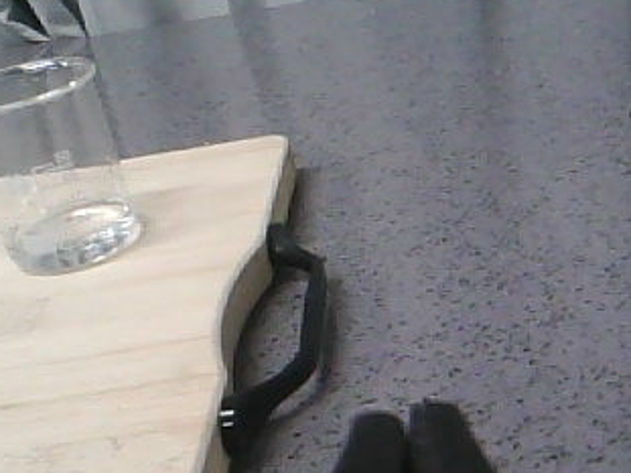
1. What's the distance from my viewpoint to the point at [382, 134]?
Roughly 0.455 m from the viewpoint.
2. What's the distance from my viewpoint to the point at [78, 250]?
Roughly 0.327 m from the viewpoint.
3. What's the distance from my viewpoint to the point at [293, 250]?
Roughly 0.338 m from the viewpoint.
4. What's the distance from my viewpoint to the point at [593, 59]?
Roughly 0.488 m from the viewpoint.
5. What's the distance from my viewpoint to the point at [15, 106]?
Roughly 0.315 m from the viewpoint.
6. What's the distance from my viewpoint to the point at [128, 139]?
Roughly 0.525 m from the viewpoint.
